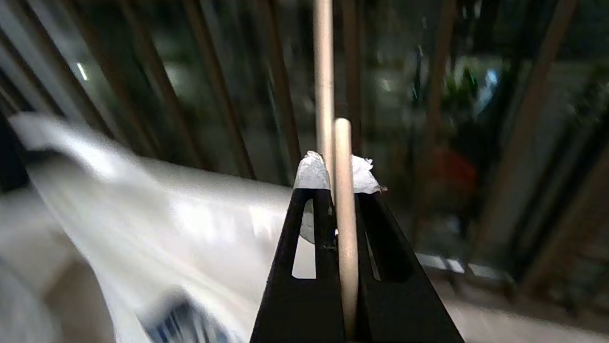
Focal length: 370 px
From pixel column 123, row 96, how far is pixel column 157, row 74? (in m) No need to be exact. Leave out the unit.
0.14
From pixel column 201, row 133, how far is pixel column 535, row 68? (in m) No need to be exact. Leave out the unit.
0.65
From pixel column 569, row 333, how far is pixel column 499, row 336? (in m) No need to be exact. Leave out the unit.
0.15
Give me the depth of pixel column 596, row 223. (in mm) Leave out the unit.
643
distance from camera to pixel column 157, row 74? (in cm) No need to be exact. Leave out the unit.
73
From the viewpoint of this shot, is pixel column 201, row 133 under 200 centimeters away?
Yes
